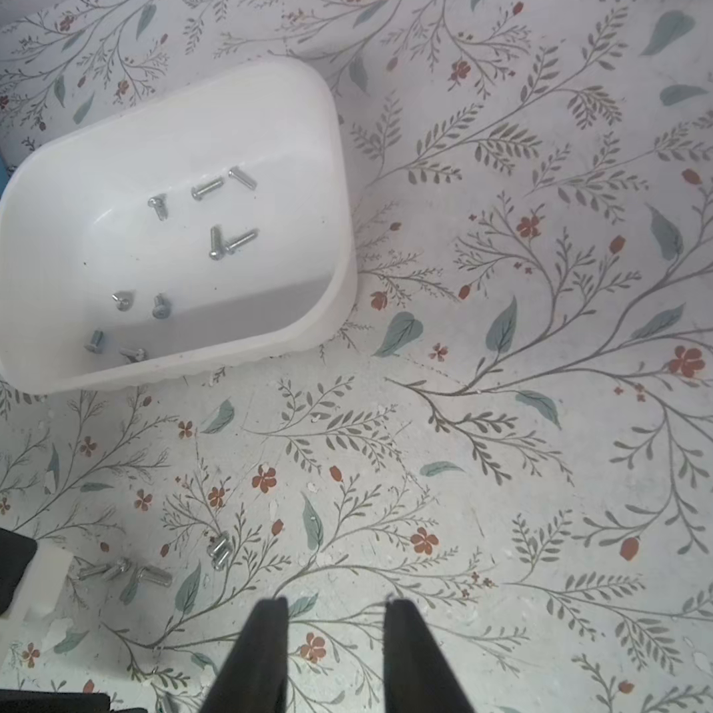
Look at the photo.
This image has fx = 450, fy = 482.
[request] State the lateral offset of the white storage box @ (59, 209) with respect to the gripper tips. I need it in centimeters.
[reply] Left 21.0 cm.
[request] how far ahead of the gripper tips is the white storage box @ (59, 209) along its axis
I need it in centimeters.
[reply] About 29.0 cm.
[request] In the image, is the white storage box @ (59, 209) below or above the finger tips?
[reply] Above.
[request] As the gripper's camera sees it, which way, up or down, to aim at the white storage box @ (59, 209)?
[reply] Up.
